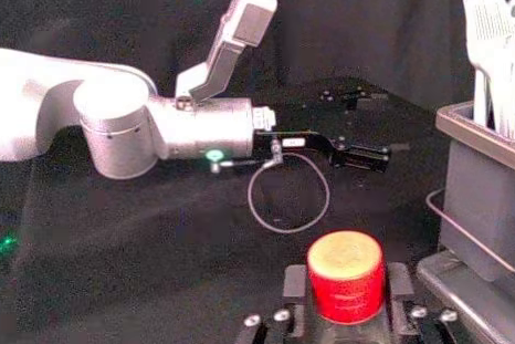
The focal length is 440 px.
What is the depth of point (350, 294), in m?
0.139
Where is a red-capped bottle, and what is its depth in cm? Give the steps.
Location: (345, 260)
Edges: (314, 303), (384, 299)
Size in pixels = √((384 − 314)² + (303 − 299)²) = 70 px
True size ≈ 2.3 cm
Depth = focal length × true size / size in pixels = 440 × 2.3 / 70 = 14.5 cm
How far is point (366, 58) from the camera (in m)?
0.929
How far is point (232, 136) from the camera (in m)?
0.400
